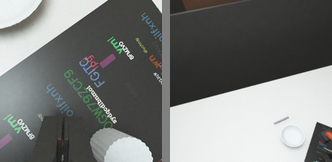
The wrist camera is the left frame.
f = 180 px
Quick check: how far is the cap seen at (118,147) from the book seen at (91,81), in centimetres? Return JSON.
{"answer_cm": 5.0}

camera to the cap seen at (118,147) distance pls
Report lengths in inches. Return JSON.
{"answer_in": 4.0}

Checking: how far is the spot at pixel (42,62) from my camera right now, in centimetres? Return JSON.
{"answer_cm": 12.4}

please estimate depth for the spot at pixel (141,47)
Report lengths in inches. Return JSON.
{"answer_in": 5.7}

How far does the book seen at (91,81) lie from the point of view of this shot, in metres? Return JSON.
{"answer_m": 0.132}

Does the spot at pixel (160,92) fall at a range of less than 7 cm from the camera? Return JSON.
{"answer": false}

